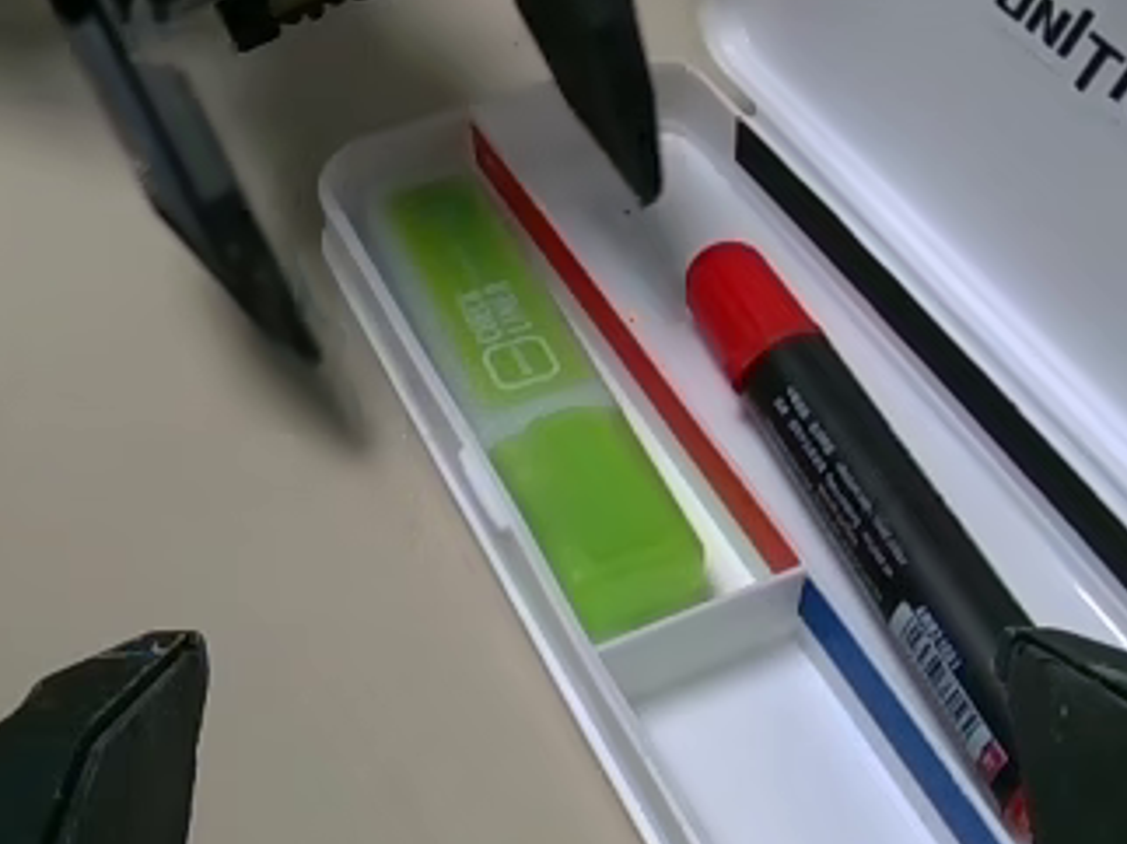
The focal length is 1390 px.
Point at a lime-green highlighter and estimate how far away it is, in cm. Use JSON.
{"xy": [582, 481], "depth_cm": 21.9}
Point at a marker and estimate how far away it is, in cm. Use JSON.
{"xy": [932, 586], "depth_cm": 19.9}
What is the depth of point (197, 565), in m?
0.232
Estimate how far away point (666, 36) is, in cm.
31.7
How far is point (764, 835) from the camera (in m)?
0.191
